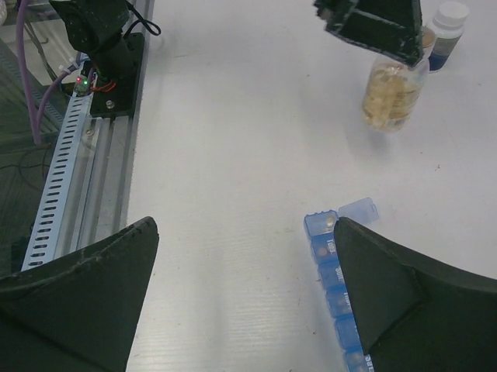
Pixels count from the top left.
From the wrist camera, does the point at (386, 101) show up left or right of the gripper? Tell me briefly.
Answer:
From what I can see, right.
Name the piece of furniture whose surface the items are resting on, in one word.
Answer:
Table
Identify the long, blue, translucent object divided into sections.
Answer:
It is a blue plastic organizer with a row of compartments, resembling a pill box.
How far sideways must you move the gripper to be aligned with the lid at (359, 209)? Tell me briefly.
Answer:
About 124 mm to the right.
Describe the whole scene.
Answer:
A robot's or gripper's dark jaws reach over a pale surface towards a long blue compartmented box with an open lid. Further back are a clear container with pale yellowish contents and a dark bottle with a white cap. Along the left side there is a metal rail with cables and dark equipment.
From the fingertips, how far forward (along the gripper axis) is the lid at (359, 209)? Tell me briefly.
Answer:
Still 116 mm.
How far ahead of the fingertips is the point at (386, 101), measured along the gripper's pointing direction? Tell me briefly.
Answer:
About 178 mm, forward only.
